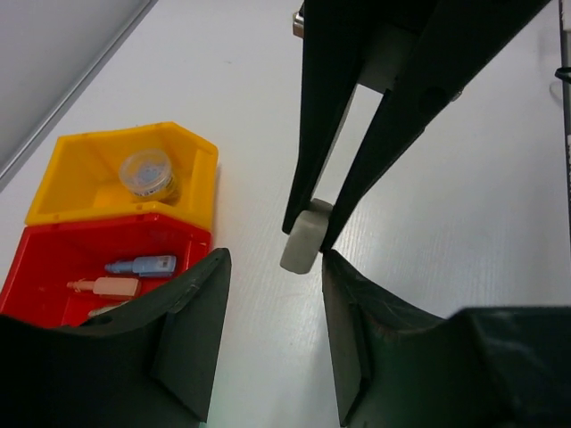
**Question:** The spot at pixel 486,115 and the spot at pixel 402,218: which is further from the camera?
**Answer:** the spot at pixel 486,115

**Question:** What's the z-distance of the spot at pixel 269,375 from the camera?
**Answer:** 326 mm

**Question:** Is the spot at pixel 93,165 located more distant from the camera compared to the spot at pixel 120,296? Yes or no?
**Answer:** yes

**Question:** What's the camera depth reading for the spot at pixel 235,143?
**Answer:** 468 mm

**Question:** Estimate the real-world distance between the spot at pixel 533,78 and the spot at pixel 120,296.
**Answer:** 590 mm

